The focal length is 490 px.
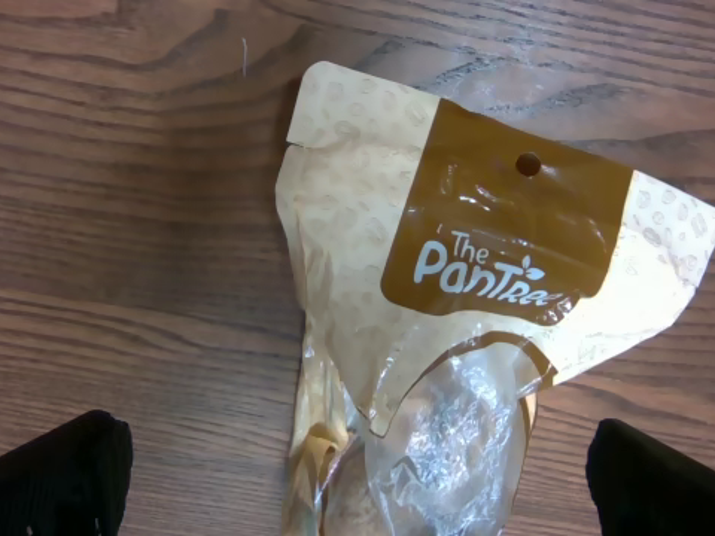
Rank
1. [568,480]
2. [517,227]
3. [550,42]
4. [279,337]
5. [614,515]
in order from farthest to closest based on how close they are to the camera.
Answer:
[568,480] > [279,337] > [550,42] > [517,227] > [614,515]

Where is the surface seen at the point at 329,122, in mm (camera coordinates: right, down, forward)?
(-9, -46, 154)

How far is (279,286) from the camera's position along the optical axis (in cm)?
20.4

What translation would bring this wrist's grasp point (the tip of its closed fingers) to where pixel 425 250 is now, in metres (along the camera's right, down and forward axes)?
(0.022, -0.039, 0.053)

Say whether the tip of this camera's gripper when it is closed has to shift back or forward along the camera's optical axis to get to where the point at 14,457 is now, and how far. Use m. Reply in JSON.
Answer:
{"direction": "back", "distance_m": 0.024}

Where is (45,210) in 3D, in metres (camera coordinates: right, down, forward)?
(-0.127, -0.023, 0.194)

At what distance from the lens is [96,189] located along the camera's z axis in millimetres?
192

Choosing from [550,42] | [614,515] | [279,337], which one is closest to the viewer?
[614,515]

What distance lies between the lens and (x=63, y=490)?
0.078 metres

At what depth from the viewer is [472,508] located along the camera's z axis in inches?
7.46

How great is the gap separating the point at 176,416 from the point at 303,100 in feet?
0.510

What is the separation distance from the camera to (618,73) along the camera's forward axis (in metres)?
0.179

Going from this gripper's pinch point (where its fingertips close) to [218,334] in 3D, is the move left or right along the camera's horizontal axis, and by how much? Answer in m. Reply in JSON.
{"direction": "left", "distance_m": 0.059}

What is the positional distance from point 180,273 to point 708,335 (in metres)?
0.230

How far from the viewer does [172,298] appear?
206 mm

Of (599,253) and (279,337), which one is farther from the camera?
(279,337)

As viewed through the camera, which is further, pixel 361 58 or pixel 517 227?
pixel 361 58

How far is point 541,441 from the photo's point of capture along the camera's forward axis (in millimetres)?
228

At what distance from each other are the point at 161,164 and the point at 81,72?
1.70 inches

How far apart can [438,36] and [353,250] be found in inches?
3.46

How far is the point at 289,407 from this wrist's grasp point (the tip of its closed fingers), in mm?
134

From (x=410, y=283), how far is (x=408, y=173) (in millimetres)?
34

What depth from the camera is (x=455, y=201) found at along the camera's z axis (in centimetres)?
14.8

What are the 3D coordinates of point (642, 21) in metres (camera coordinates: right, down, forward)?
(0.103, -0.089, 0.174)

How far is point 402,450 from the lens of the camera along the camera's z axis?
17.4 centimetres

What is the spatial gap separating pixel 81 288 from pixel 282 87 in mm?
120
